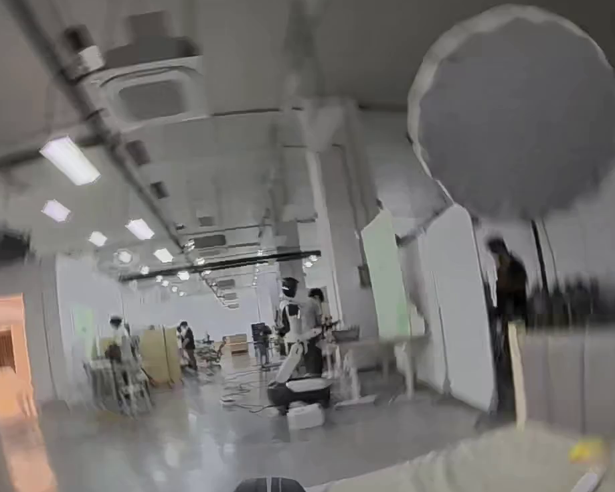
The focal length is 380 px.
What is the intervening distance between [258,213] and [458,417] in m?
6.39

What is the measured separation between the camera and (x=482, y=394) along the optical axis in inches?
112.98

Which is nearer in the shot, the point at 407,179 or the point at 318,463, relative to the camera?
the point at 318,463

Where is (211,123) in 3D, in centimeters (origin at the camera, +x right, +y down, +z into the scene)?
(-181.9, -244.8, 715.5)

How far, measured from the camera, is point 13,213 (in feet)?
20.24

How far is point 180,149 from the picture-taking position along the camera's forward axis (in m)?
7.71

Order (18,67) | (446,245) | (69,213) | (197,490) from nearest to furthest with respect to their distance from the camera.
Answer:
(197,490) → (446,245) → (18,67) → (69,213)

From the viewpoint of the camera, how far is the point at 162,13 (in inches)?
173.97

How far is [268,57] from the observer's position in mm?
5734

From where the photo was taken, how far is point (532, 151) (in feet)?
4.10

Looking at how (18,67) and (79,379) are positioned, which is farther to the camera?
(79,379)

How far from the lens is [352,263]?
21.221 ft

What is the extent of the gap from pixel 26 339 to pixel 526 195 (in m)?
7.78

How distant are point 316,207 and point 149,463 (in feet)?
17.37

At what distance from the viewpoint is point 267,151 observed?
27.120 ft

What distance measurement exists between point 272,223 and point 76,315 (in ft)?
14.68

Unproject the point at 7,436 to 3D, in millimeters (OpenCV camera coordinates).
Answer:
(-4428, 2637, 3935)

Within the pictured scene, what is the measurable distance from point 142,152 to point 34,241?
9.598 ft

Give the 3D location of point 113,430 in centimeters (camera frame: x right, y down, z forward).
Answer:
(-253.6, 234.8, 413.0)

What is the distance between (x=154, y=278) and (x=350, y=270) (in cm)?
399.9

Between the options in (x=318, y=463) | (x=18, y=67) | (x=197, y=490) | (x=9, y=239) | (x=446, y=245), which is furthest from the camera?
(x=9, y=239)

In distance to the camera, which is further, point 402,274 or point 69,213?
point 69,213

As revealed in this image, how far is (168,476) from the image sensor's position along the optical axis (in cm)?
242.0
